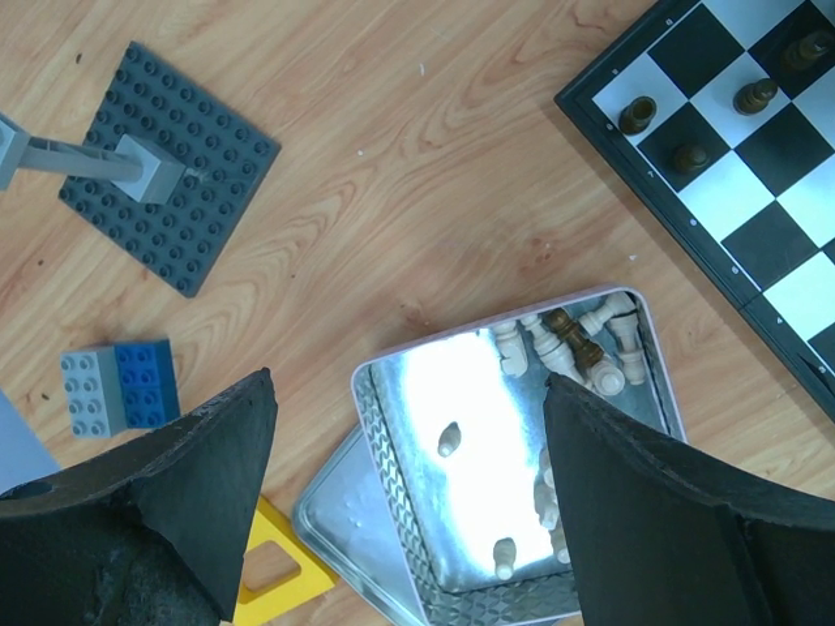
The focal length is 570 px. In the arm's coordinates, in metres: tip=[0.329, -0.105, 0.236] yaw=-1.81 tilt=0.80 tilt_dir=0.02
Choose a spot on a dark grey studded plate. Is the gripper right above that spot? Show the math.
Dark grey studded plate: at (161, 110)
Where the gripper would land: (496, 305)
Gap right in the image ≈ -0.231 m
Gap up in the image ≈ 0.127 m
Image right, in the arm's axes = (cos(yaw), sin(yaw)) = (cos(-1.81), sin(-1.81)) = (-0.237, -0.972)
Image up, in the arm's axes = (-sin(yaw), cos(yaw)) = (0.972, -0.237)
Move = gap right * image right + gap up * image up = -0.231 * (-0.237, -0.972) + 0.127 * (0.972, -0.237) = (0.178, 0.194) m
Goal = tip + move = (0.329, -0.105) + (0.178, 0.194) = (0.507, 0.089) m
Length of the move = sqrt(0.178^2 + 0.194^2) = 0.263 m
Lined up (within 0.02 m)? 0.263 >= 0.02, so no
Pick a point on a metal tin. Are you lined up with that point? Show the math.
Metal tin: at (433, 384)
Where the gripper would land: (496, 305)
Gap right in the image ≈ -0.039 m
Gap up in the image ≈ -0.053 m
Image right, in the arm's axes = (cos(yaw), sin(yaw)) = (cos(-1.81), sin(-1.81)) = (-0.237, -0.972)
Image up, in the arm's axes = (-sin(yaw), cos(yaw)) = (0.972, -0.237)
Move = gap right * image right + gap up * image up = -0.039 * (-0.237, -0.972) + (-0.053) * (0.972, -0.237) = (-0.042, 0.050) m
Goal = tip + move = (0.329, -0.105) + (-0.042, 0.050) = (0.287, -0.055) m
Length of the move = sqrt((-0.042)^2 + 0.050^2) = 0.065 m
Lined up (within 0.02 m)? 0.065 >= 0.02, so no
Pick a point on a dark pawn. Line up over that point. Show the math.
Dark pawn: at (756, 94)
Where the gripper would land: (496, 305)
Gap right in the image ≈ 0.131 m
Gap up in the image ≈ 0.117 m
Image right, in the arm's axes = (cos(yaw), sin(yaw)) = (cos(-1.81), sin(-1.81)) = (-0.237, -0.972)
Image up, in the arm's axes = (-sin(yaw), cos(yaw)) = (0.972, -0.237)
Move = gap right * image right + gap up * image up = 0.131 * (-0.237, -0.972) + 0.117 * (0.972, -0.237) = (0.083, -0.155) m
Goal = tip + move = (0.329, -0.105) + (0.083, -0.155) = (0.412, -0.260) m
Length of the move = sqrt(0.083^2 + (-0.155)^2) = 0.176 m
Lined up before the move (within 0.02 m)? 0.176 >= 0.02, so no
